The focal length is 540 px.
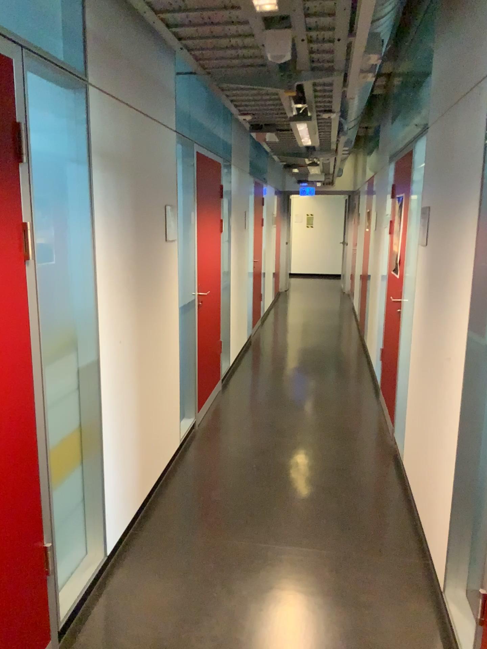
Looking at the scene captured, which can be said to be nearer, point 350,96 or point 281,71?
point 281,71

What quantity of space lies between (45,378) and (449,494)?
1.67 m

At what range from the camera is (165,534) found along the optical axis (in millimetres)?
2809

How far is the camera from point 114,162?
2426mm

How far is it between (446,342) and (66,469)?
1.69 m

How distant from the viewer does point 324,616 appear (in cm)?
225

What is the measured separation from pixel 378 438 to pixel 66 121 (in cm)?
309

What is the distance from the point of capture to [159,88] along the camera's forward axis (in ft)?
9.54

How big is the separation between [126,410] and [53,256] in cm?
92

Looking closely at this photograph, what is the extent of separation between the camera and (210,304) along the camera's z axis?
4805 mm

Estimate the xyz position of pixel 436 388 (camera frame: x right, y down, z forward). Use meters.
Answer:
(0.87, 0.32, 2.42)

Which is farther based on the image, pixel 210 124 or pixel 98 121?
pixel 210 124

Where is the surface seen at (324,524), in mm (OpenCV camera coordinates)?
(444, 1122, 2908)

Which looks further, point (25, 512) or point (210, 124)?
point (210, 124)

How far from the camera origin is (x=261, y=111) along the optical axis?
3445 millimetres

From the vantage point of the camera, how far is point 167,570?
2.52 metres

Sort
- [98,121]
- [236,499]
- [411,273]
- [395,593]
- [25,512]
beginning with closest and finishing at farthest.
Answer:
[25,512] < [98,121] < [395,593] < [236,499] < [411,273]

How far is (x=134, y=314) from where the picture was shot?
2750 mm

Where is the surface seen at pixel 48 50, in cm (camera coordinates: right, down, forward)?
(-77, -105, 212)

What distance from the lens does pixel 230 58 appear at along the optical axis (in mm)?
2334

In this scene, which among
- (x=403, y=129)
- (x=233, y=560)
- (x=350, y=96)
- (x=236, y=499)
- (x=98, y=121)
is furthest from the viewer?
(x=403, y=129)

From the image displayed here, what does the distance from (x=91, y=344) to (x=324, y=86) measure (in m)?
1.76

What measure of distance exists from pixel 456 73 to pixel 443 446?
5.10ft
